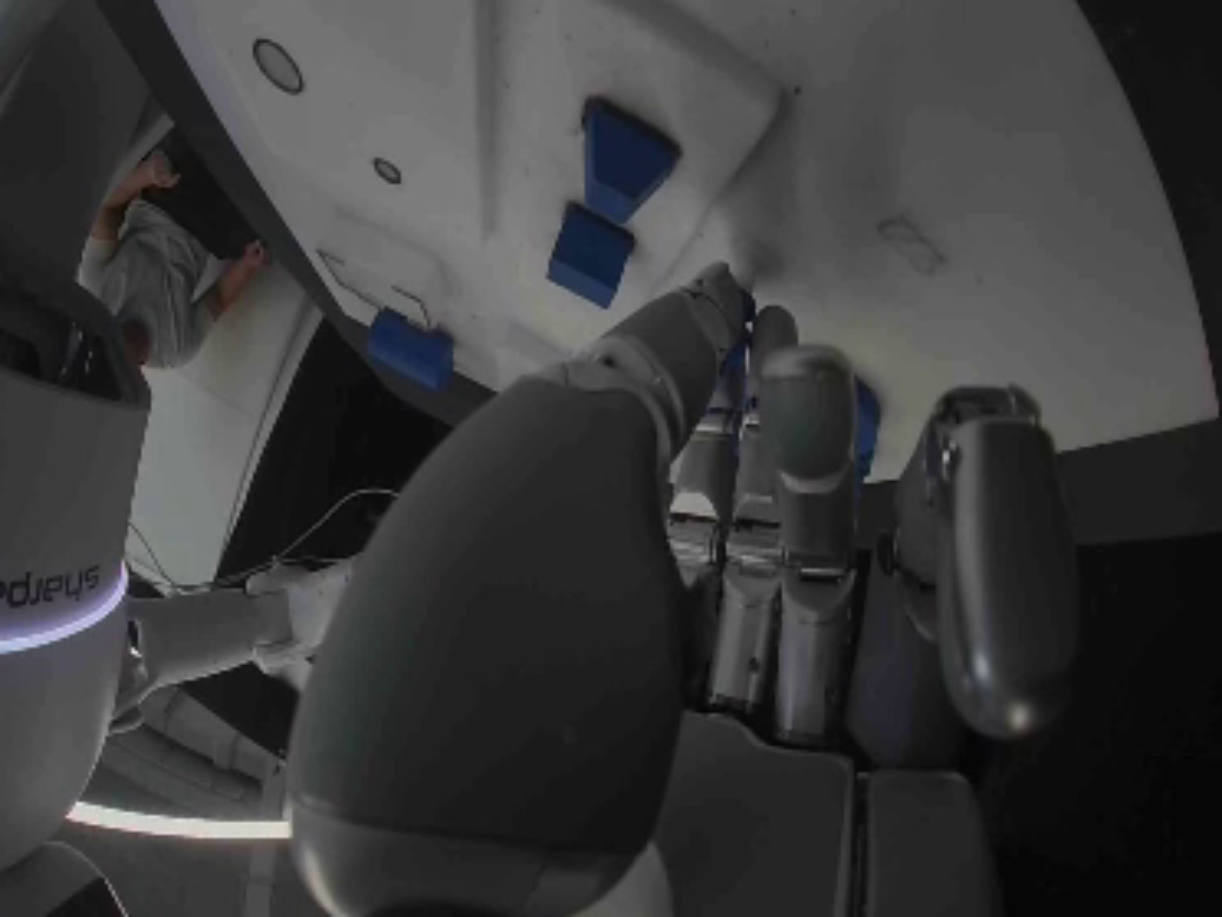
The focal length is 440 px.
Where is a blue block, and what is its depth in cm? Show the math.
Pixel: (592, 254)
Edge pixels: (559, 241), (621, 272)
Apparent size = sqrt((621 - 559)^2 + (272 - 241)^2) = 69 px
Actual size ≈ 2.0 cm
Depth = focal length * actual size / apparent size = 440 * 2.0 / 69 = 12.8 cm
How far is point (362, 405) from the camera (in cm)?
143.9
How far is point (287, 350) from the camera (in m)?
1.36
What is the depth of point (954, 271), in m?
0.10
